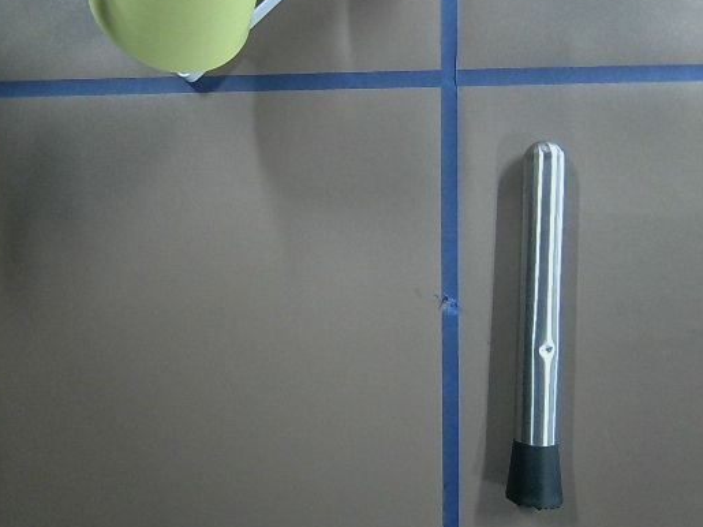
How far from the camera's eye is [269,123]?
38.0 centimetres

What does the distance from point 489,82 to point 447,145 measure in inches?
1.73

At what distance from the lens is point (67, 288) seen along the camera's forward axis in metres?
0.385

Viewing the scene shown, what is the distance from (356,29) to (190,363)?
225mm

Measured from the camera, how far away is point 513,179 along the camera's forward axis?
379mm

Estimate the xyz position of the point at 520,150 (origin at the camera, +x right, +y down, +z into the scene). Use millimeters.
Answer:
(100, -66, 378)

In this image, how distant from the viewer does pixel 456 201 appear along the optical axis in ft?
1.246

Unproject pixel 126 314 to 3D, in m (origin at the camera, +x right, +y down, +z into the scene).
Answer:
(-0.138, 0.031, 0.385)

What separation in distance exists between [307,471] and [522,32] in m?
0.292

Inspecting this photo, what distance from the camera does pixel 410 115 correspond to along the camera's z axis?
14.90 inches

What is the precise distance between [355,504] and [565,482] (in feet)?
0.418

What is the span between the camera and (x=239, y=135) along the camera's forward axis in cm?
38.0

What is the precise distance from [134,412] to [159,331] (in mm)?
53

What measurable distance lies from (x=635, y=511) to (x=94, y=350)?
34.2 centimetres

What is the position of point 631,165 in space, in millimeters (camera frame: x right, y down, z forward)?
(164, -57, 377)

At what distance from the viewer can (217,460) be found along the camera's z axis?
38.8cm

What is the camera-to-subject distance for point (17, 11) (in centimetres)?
37.9

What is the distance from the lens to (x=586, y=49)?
0.375 meters
